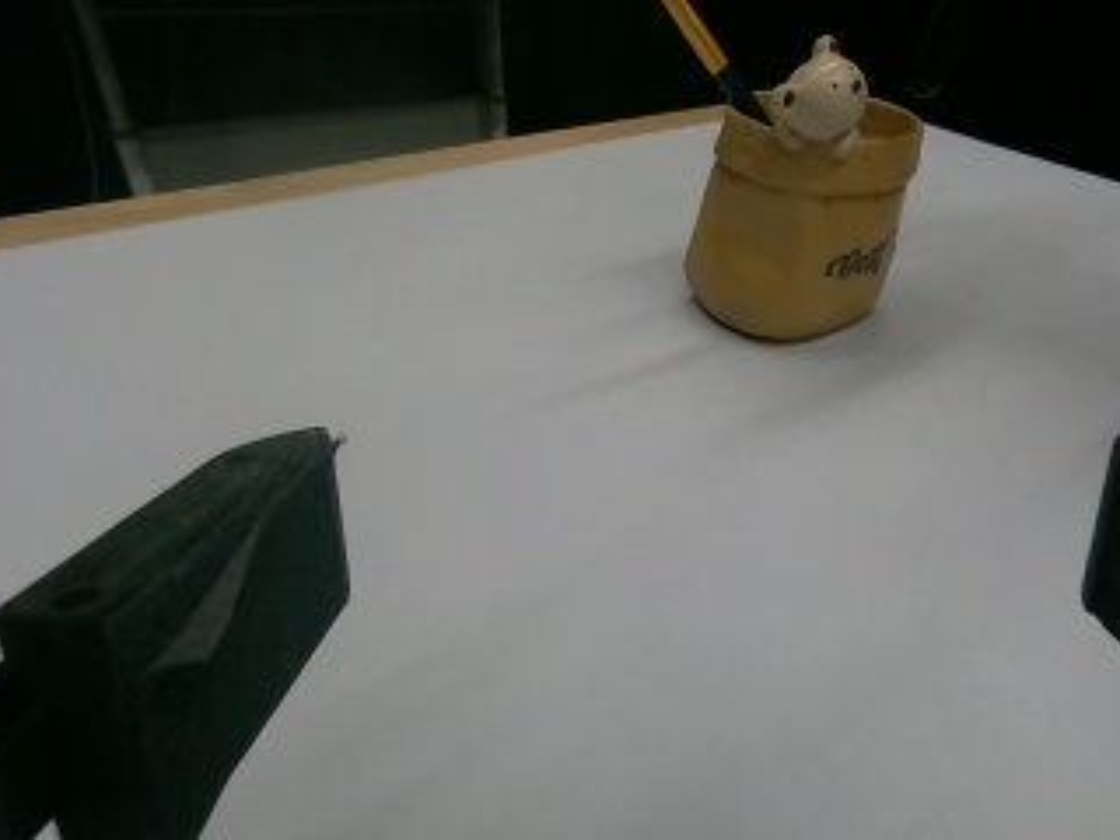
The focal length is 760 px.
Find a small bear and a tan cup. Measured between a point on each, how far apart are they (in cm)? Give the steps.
Small bear: at (820, 99), depth ≈ 23.8 cm
Tan cup: at (789, 257), depth ≈ 27.5 cm
Gap across the image ≈ 4.2 cm
Depth gap = 27.5 - 23.8 = 3.7 cm
Total distance = sqrt(gap across the image^2 + depth gap^2) = sqrt(4.2^2 + 3.7^2) = 5.6 cm
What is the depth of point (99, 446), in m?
0.222
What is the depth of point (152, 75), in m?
1.342
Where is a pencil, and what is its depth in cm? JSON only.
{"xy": [743, 99], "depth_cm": 27.5}
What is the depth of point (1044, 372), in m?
0.294
